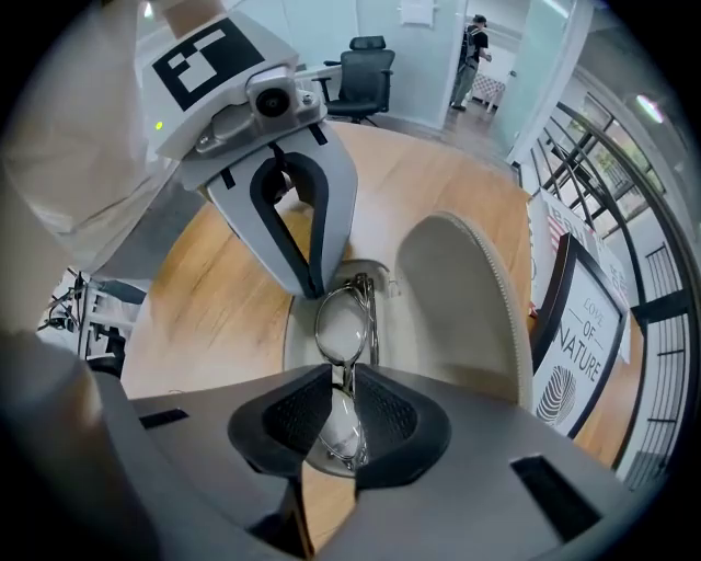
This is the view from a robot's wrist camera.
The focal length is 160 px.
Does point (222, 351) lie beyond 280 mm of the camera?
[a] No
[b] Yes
[a] No
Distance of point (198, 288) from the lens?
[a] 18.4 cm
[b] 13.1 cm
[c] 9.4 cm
[a] 18.4 cm
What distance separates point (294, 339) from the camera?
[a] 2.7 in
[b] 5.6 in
[b] 5.6 in
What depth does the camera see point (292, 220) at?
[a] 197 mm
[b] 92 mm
[a] 197 mm
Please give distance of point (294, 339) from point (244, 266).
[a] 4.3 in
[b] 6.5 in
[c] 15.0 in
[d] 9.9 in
[a] 4.3 in
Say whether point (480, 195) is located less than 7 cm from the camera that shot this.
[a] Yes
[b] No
[b] No
